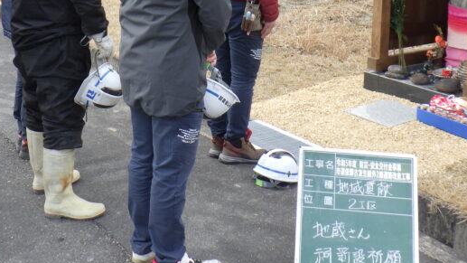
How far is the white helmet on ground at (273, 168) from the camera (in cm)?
375.2
